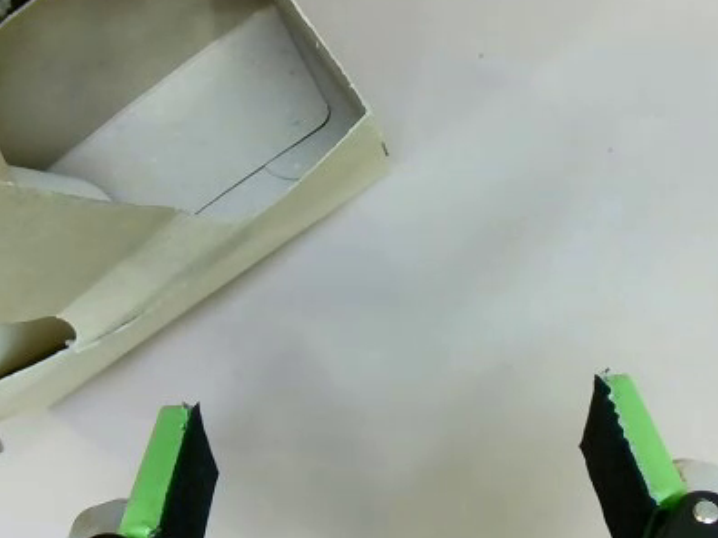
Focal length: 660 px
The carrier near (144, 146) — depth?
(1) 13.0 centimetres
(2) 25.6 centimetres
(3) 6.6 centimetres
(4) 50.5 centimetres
(2)
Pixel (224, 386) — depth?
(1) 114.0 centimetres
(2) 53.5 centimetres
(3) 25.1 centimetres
(3)
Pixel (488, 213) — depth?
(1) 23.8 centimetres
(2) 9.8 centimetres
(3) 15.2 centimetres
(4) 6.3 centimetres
(1)
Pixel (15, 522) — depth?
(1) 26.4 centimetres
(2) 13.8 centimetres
(1)
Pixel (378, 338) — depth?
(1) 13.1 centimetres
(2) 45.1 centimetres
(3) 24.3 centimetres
(3)
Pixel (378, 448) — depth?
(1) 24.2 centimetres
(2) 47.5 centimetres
(1)
